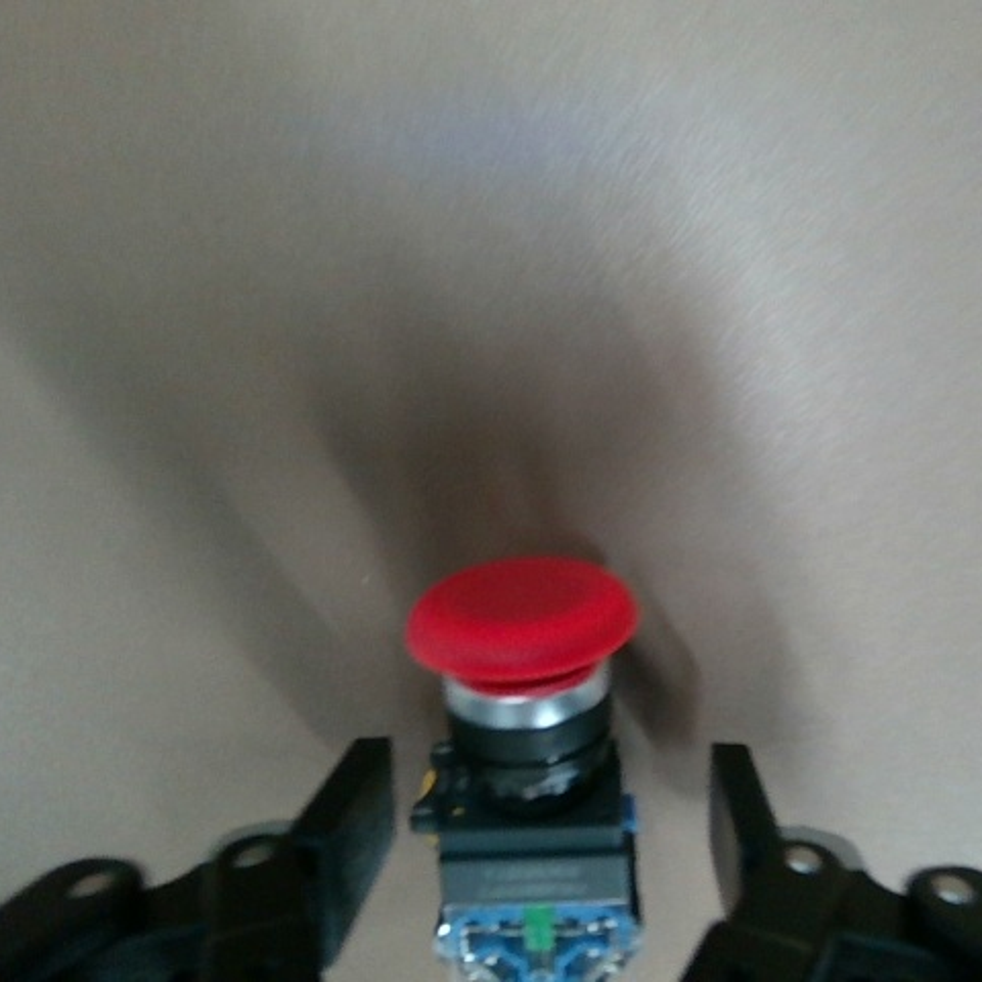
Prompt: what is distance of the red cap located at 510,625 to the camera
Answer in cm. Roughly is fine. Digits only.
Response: 13

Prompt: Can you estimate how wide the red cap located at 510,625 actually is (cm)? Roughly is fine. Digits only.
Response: 4

